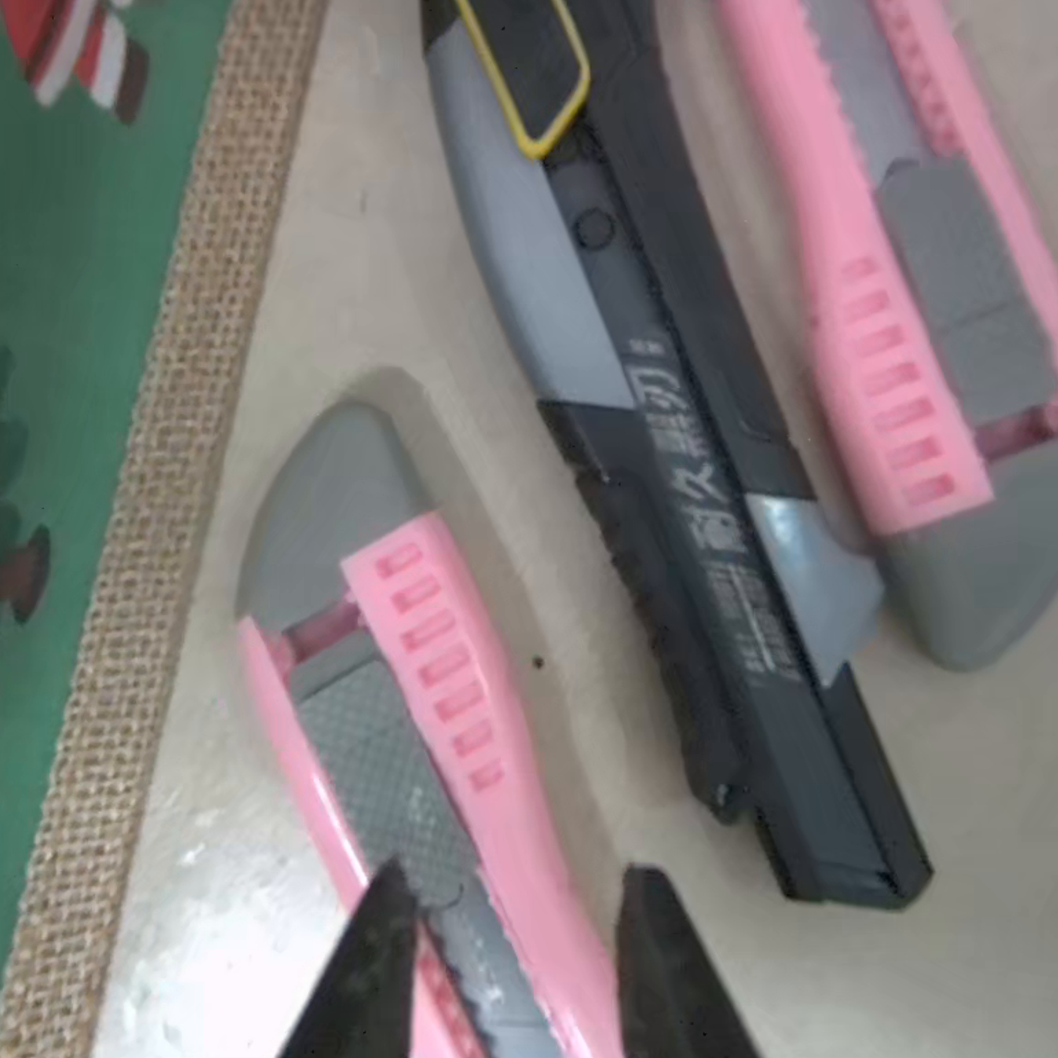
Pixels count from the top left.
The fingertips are 43 millimetres off the work surface.
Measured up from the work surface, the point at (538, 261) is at 17 millimetres.
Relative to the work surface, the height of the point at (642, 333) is 15 millimetres.
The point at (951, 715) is 0 millimetres above the work surface.
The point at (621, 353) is 16 millimetres above the work surface.
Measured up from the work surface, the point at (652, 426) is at 15 millimetres.
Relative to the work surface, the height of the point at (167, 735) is 0 millimetres.
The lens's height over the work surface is 143 millimetres.
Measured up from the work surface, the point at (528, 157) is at 19 millimetres.
